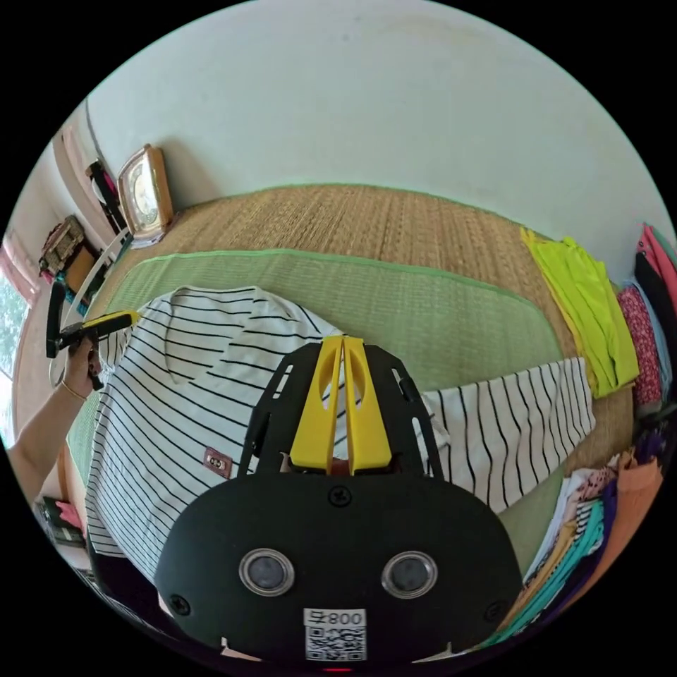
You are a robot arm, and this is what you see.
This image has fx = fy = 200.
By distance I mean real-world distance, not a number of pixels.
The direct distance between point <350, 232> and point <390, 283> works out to 15 centimeters.
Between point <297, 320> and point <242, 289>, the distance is 12 centimeters.
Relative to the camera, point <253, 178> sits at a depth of 45 centimeters.
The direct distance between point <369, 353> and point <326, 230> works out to 34 centimeters.
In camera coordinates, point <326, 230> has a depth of 35 centimeters.
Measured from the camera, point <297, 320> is 27 centimeters away.
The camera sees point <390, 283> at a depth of 28 centimeters.
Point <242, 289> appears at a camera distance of 30 centimeters.
